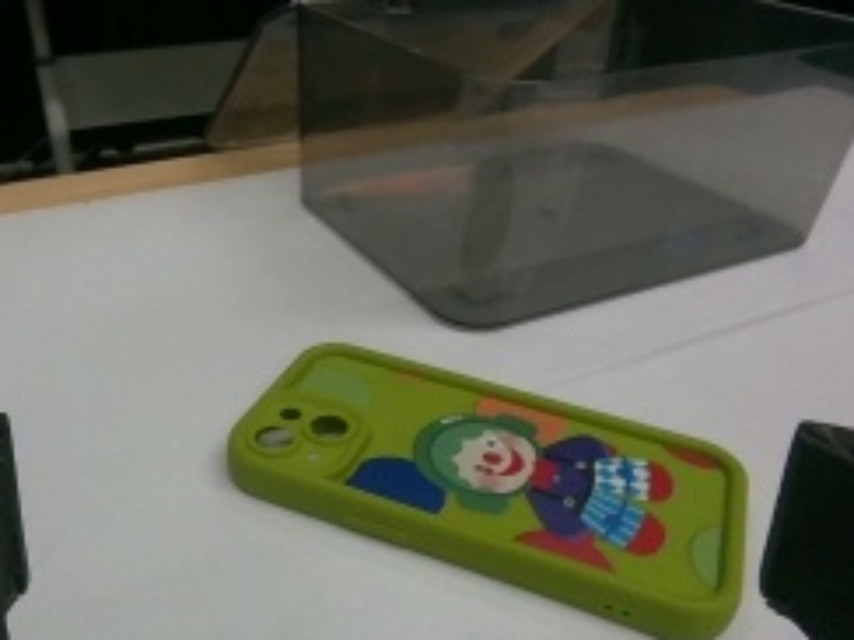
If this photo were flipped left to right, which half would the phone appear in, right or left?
left

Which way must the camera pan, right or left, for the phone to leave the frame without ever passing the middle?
left

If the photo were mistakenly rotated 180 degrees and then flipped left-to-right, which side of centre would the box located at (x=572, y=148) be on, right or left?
right

